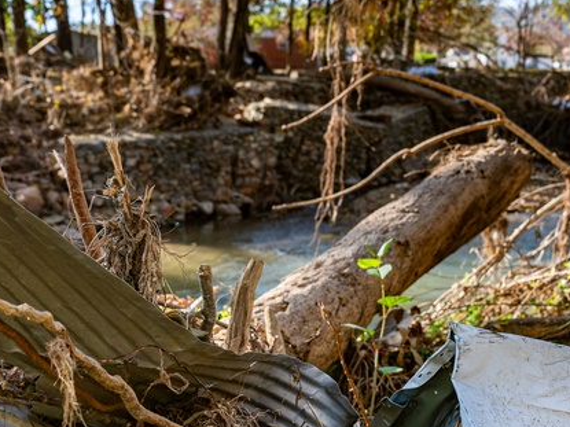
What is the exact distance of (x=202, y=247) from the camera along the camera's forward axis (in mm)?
10625

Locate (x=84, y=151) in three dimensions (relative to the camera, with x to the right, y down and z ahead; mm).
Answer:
(-2741, -843, 11722)

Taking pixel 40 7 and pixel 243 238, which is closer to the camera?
pixel 243 238

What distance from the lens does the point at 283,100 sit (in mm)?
15647

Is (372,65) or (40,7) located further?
(40,7)

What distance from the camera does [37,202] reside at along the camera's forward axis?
35.1ft

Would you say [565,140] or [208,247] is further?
[565,140]

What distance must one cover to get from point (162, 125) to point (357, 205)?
10.8ft

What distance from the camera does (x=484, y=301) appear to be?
16.5 feet

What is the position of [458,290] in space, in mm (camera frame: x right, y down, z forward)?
(1093, 485, 5194)

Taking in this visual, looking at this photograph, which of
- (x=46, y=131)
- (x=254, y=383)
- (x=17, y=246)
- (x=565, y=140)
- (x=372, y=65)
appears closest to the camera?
(x=17, y=246)

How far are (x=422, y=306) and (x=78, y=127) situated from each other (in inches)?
378

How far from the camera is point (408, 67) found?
57.6 feet

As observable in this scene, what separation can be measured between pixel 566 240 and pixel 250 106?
31.6 feet

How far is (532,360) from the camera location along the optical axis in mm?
2355

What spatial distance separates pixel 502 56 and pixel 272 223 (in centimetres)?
1707

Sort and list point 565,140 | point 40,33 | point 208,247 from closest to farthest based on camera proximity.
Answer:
point 208,247 < point 565,140 < point 40,33

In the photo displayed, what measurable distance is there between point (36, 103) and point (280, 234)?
4.79m

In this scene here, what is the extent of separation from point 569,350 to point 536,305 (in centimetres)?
259

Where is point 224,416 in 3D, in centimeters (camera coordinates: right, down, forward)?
(-16, 54, 223)

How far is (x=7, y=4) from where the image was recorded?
1500 centimetres

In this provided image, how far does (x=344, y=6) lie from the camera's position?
215 inches

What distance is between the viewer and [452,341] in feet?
7.77
